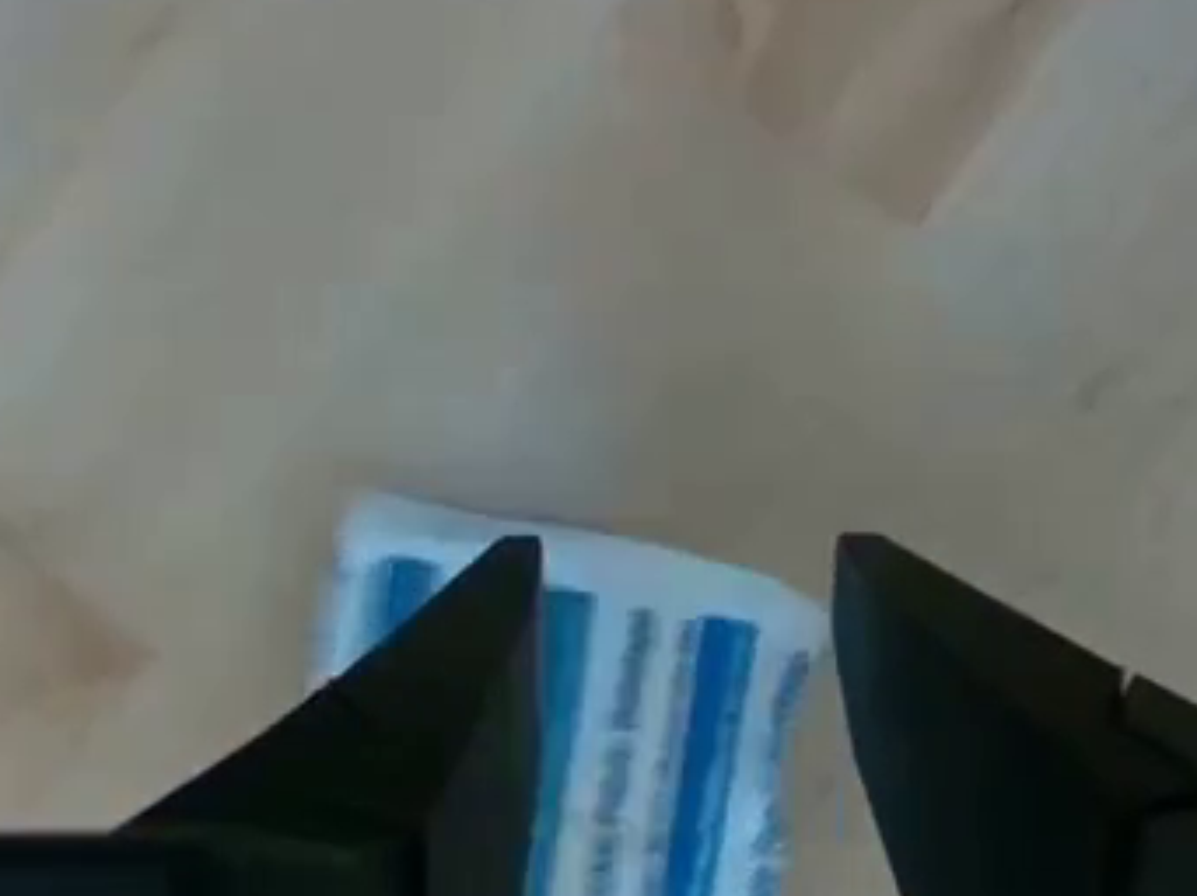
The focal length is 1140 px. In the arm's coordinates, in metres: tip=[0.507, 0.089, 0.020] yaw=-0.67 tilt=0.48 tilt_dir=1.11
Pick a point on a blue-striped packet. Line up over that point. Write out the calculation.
Blue-striped packet: at (687, 642)
Where the gripper would land: (716, 585)
Gap right in the picture: about -0.004 m
Gap up in the picture: about -0.007 m
Picture right, in the arm's axes = (cos(yaw), sin(yaw)) = (cos(-0.67), sin(-0.67)) = (0.784, -0.621)
Picture up, in the arm's axes = (-sin(yaw), cos(yaw)) = (0.621, 0.784)
Move = gap right * picture right + gap up * picture up = -0.004 * (0.784, -0.621) + (-0.007) * (0.621, 0.784) = (-0.007, -0.003) m
New position = tip + move = (0.507, 0.089) + (-0.007, -0.003) = (0.500, 0.086) m
Distance to move = sqrt((-0.007)^2 + (-0.003)^2) = 0.008 m
Lined up before moving (within 0.02 m)? 0.008 < 0.02, so yes
